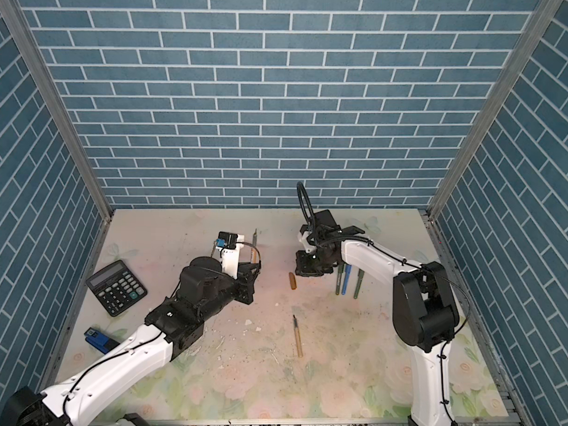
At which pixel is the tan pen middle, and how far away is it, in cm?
(296, 327), 94.9 cm
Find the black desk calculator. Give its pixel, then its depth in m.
(115, 286), 1.007 m
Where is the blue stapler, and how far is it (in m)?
(93, 337), 0.892 m
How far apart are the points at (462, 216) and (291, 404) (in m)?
0.810
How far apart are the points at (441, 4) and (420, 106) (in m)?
0.251
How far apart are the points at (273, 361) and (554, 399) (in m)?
0.637
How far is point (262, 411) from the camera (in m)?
0.815
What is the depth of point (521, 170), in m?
0.866
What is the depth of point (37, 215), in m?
0.876
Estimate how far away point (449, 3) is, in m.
0.776
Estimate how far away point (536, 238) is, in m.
0.815
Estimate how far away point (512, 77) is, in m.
0.881
